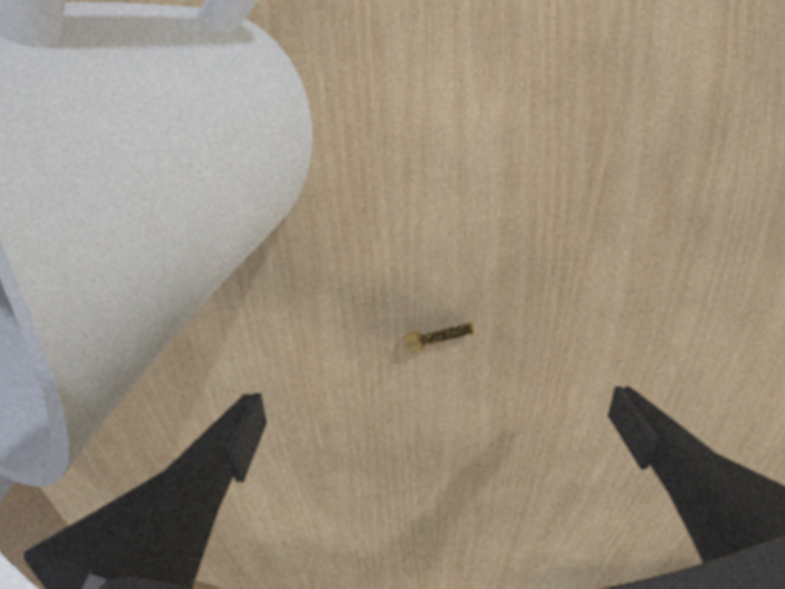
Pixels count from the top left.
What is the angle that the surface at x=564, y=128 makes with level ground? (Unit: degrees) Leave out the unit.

0

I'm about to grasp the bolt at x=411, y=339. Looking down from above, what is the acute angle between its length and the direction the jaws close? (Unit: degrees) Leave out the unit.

20

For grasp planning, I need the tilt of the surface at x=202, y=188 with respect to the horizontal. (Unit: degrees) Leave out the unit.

90

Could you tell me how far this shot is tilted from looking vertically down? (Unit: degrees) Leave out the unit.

30

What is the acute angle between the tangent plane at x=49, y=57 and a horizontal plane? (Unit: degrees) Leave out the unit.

90

